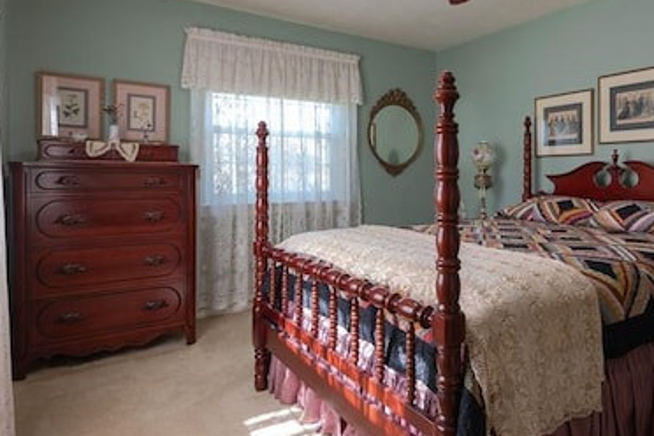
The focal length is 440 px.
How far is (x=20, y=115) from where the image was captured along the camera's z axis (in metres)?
3.36

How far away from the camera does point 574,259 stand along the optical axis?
5.65ft

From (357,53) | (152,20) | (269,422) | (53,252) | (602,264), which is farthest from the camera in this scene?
(357,53)

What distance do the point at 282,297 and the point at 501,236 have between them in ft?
3.99

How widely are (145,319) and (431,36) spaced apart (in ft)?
11.1

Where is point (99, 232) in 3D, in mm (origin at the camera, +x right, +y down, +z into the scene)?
(-1338, 64, 3100)

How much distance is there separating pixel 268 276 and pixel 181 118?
181 cm

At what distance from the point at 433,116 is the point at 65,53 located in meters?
3.26

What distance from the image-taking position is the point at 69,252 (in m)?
3.05

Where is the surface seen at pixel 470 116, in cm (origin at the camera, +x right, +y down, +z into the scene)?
(150, -105, 434)

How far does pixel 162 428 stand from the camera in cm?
239

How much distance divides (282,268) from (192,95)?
6.48ft

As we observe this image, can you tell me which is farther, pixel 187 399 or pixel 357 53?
pixel 357 53

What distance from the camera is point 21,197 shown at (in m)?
2.91

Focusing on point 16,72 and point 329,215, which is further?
point 329,215

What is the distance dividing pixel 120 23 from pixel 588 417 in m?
3.82

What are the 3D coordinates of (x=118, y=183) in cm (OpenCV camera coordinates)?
(-125, -24, 311)

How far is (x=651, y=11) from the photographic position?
260 cm

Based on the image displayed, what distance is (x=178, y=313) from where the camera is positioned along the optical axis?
3.37 metres

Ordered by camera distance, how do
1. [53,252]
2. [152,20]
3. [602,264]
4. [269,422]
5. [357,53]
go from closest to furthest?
[602,264] → [269,422] → [53,252] → [152,20] → [357,53]

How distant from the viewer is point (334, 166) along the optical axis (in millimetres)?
4317

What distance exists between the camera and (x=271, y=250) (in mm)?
2526
